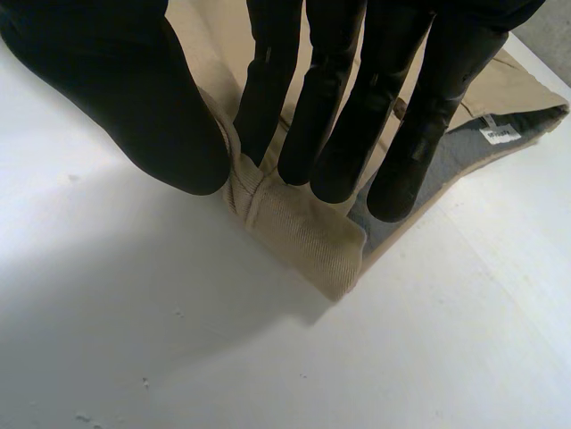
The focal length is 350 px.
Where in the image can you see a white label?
[498,134]

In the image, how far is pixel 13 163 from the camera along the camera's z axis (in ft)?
0.51

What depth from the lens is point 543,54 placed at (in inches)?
22.90

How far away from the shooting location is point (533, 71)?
0.54 m

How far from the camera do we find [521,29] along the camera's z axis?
594mm

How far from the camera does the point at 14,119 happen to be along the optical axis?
0.16m

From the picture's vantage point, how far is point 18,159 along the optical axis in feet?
0.51
